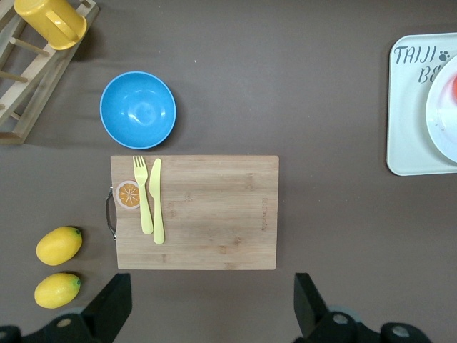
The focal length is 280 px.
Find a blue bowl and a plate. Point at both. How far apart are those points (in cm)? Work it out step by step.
Blue bowl: at (137, 103), depth ≈ 51.5 cm
Plate: at (441, 101), depth ≈ 53.5 cm
Gap in the image plane ≈ 58.6 cm
Depth gap = 53.5 − 51.5 = 2.0 cm
Distance = √(gap in the image plane² + depth gap²) = √(58.6² + 2.0²) = 58.6 cm
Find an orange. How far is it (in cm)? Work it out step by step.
Position in the image: (127, 192)
Opposite edges: (127, 180), (127, 209)
Apparent size = 209 − 180 = 29 px
True size ≈ 5.7 cm
Depth = focal length × true size ÷ apparent size = 280 × 5.7 ÷ 29 = 55.0 cm
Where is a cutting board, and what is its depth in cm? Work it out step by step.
Position in the image: (219, 199)
Opposite edges: (116, 212), (277, 212)
Apparent size = 277 − 116 = 161 px
True size ≈ 32.2 cm
Depth = focal length × true size ÷ apparent size = 280 × 32.2 ÷ 161 = 56.0 cm
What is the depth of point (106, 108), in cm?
48.6
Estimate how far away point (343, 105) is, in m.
0.537
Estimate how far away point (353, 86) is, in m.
0.532
